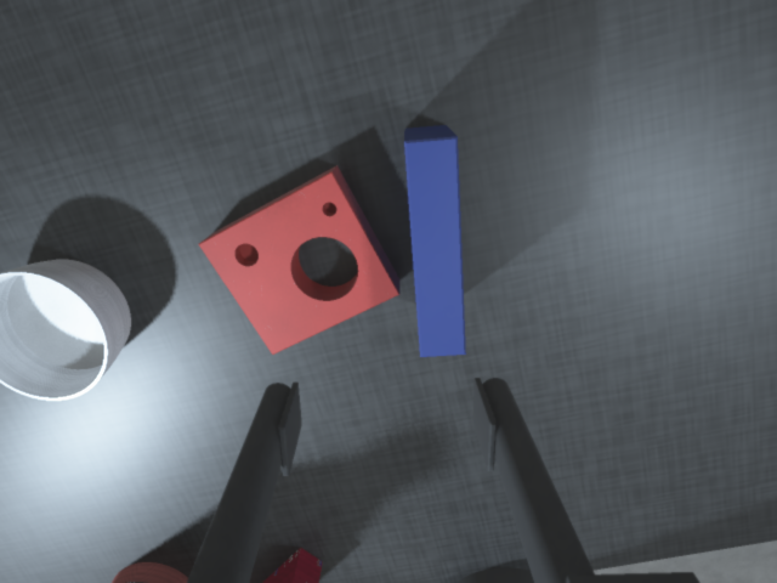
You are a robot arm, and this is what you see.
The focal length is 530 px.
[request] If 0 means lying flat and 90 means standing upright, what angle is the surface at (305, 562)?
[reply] Around 90°
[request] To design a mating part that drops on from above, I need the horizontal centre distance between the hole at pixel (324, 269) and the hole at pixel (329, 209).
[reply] Around 3.0 cm
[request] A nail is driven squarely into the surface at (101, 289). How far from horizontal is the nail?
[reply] Around 8°
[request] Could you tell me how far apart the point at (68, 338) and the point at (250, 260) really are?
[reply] Around 11.5 cm
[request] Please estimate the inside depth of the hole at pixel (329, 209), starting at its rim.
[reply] Around 0.7 cm
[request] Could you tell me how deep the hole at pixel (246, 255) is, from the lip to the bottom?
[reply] Around 0.8 cm
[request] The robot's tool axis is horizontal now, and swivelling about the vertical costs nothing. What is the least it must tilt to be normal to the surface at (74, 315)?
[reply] Around 90°
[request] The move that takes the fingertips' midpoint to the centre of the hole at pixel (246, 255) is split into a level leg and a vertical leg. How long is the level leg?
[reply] Around 7.2 cm
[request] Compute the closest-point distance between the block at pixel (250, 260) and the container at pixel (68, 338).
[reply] Around 5.9 cm
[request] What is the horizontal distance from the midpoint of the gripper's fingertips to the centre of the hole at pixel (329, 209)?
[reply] Around 3.7 cm
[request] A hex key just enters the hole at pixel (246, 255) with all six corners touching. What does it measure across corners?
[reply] Around 1.2 cm
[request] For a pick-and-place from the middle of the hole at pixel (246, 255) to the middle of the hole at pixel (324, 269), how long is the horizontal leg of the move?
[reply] Around 3.8 cm
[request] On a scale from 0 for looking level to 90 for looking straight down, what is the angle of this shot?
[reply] Around 69°
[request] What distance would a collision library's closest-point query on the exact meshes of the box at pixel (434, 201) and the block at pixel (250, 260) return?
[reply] Around 0.8 cm
